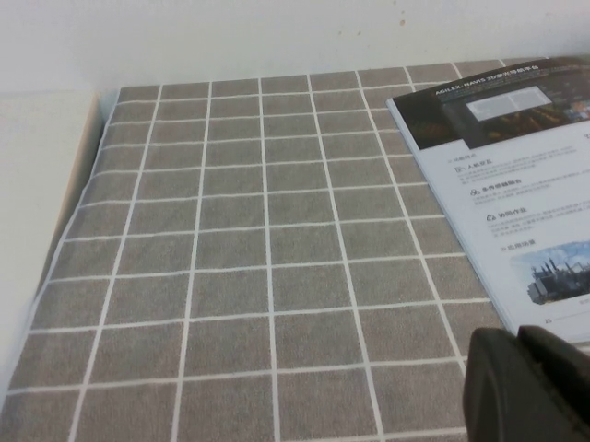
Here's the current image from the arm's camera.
Question: camera to the surface at x=241, y=147 distance pls
Give it in inches. Leave out the unit.
Answer: 18.4

Question: Between the surface at x=339, y=76 and the surface at x=418, y=268, which is nearer the lens?
Answer: surface at x=418, y=268

Question: Give the depth of the surface at x=563, y=372 relative to the camera. Give it in inches. Leave out the unit.
Answer: 3.6

Question: Guess how far the surface at x=570, y=316 is from the lens. Give it in inches. Leave out the unit.
Answer: 12.6

